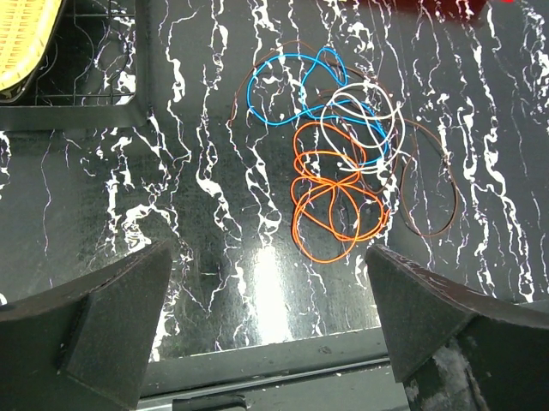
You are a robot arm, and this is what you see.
I'd like to know which is nearer the camera: the spot at 427,331 or the spot at 515,136. -> The spot at 427,331 is closer to the camera.
Along the viewing direction, how far away is the spot at 179,158? -> Its depth is about 36.6 centimetres.
Could you figure out which of the spot at 389,46 and the spot at 82,338 is farther away? -> The farther one is the spot at 389,46.
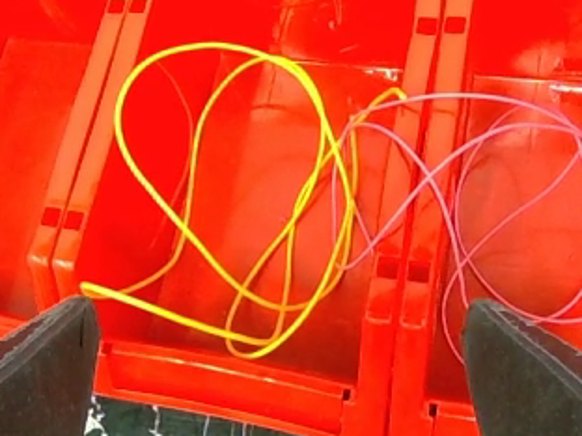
I'd like to know which is nearer the camera: the spot at 443,54 or the spot at 206,116. -> The spot at 443,54 is closer to the camera.
Along the viewing direction, how far away is the spot at 83,261? -> Its depth is about 25.7 centimetres.
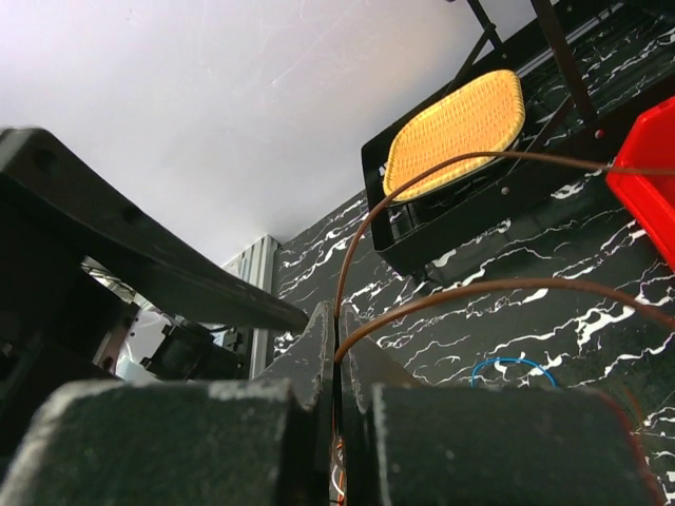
I'd like to know which is nearer the camera: the spot at 645,383 or the spot at 569,256. -> The spot at 645,383 is closer to the camera.
Along the viewing direction, how far away is the spot at 476,53? -> Its depth is about 58.0 centimetres.
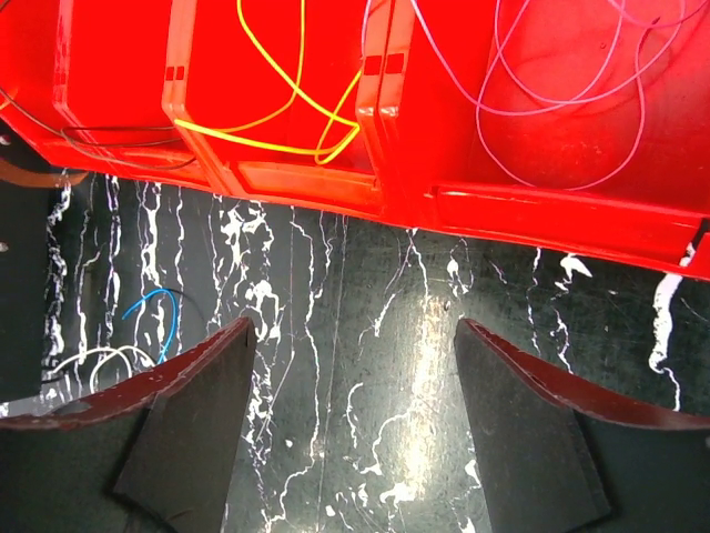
I'd like to know which is nearer the camera: the spot at 646,122 or the spot at 359,160. -> The spot at 646,122 is closer to the camera.
Along the viewing direction, how far away is the spot at 509,187? -> Its depth is about 16.9 centimetres.
